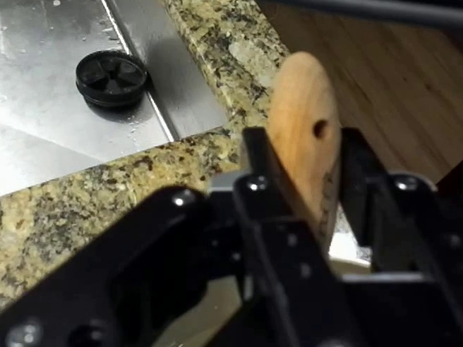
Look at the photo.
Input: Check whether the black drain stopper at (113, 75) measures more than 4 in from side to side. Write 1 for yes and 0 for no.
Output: 0
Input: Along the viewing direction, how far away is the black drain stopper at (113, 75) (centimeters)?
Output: 62.4 cm.
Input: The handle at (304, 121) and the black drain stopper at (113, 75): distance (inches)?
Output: 19.5 in.
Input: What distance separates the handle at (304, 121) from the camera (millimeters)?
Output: 154 mm.
